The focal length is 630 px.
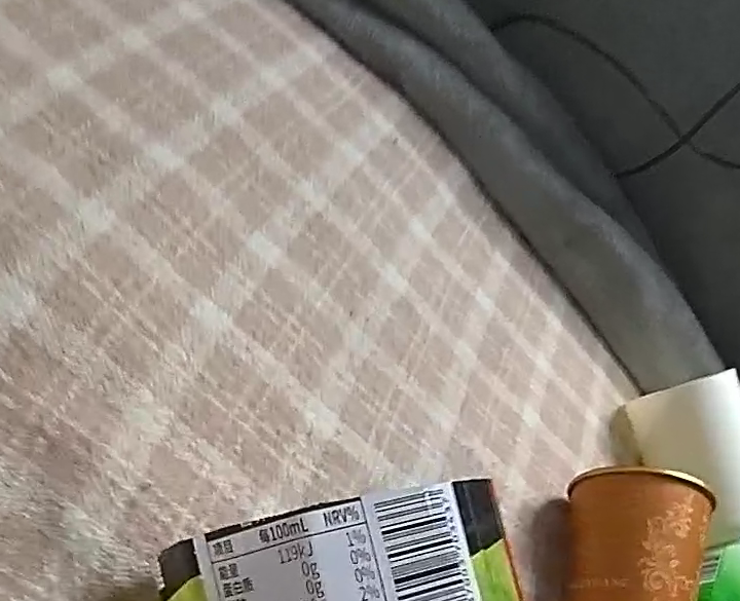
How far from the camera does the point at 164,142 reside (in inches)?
8.14

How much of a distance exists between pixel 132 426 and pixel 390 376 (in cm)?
10.6

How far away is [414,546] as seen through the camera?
100mm

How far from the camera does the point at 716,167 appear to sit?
33.1 centimetres

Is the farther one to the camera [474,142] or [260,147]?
[474,142]

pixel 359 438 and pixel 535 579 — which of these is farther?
pixel 535 579

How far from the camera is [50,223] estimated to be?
0.165 m

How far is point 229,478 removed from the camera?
6.71 inches

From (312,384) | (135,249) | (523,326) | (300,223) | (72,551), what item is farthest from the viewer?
(523,326)

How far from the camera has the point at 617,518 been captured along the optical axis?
0.237 meters

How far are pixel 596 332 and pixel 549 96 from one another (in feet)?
0.493

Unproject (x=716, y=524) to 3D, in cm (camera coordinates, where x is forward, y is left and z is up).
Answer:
(30.3, -19.7, -11.9)

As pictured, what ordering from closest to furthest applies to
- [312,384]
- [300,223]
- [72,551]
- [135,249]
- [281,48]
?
[72,551] < [135,249] < [312,384] < [300,223] < [281,48]

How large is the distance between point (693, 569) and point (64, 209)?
269 mm

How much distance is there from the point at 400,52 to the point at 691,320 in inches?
9.53

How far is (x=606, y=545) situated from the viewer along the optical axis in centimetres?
23.3

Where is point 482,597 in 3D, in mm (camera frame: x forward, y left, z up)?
(99, -19, -51)

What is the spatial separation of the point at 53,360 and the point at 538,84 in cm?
28.7

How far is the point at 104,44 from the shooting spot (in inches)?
8.11

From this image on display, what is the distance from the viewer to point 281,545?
0.324 feet

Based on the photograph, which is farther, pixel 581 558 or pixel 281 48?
pixel 281 48

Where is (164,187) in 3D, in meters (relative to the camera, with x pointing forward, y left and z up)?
(0.199, 0.067, 0.039)

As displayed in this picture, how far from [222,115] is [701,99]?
0.252m
